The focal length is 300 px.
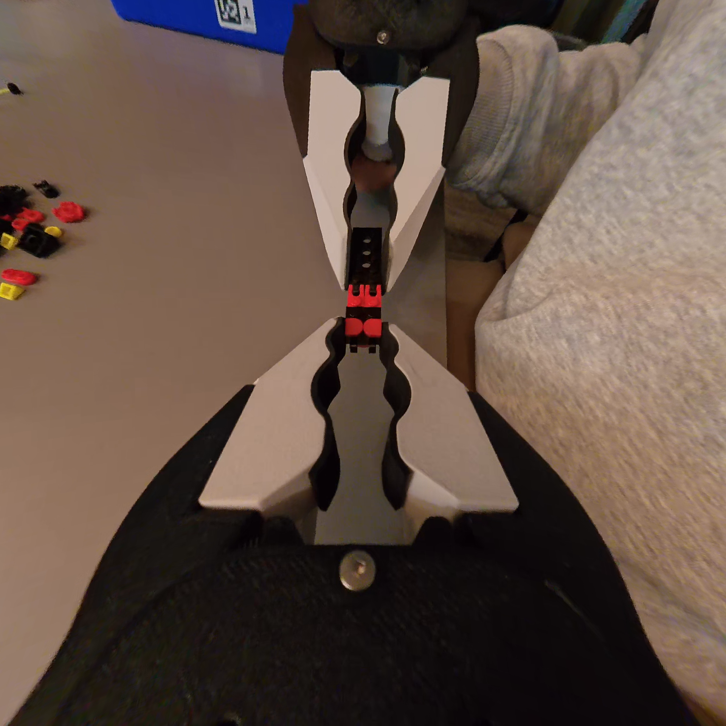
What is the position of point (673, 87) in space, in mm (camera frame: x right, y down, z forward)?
(155, -138, 152)

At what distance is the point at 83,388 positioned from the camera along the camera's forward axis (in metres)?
0.159

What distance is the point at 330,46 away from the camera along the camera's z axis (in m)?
0.146

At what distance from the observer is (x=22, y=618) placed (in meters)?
0.117

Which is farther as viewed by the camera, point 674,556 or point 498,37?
point 498,37

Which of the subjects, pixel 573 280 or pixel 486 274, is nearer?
pixel 573 280

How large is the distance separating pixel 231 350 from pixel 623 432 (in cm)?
21.2

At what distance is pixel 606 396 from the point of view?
156 millimetres

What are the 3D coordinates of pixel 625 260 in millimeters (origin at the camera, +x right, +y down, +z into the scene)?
(141, -55, 163)

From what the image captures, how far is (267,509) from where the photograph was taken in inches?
2.49

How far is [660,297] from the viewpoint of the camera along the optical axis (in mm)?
144

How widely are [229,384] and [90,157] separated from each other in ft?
0.748

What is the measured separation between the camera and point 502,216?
4.936 feet

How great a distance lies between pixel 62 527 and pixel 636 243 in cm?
30.8

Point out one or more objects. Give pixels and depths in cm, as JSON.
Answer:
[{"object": "small lego assembly", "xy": [363, 310], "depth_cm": 14.9}, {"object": "grey fleece sleeve", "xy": [589, 353], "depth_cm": 16.0}, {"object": "smooth grey-brown tabletop", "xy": [177, 353], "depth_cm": 17.6}]

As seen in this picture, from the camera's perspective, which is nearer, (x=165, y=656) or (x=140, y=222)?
(x=165, y=656)

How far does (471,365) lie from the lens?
0.740 feet

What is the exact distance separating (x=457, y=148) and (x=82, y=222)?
0.931 ft
